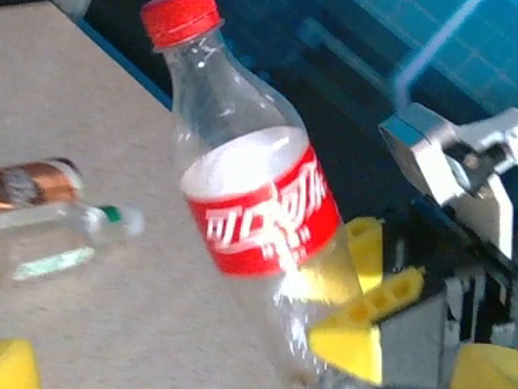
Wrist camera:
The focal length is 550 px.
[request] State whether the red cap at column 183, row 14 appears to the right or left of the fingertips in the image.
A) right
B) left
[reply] B) left
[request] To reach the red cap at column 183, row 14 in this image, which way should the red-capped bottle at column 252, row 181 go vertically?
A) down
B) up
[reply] B) up
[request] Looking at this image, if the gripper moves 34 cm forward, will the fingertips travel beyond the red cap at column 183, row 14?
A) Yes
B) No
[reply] A) Yes
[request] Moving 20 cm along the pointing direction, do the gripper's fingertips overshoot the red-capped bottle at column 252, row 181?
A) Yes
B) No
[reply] A) Yes
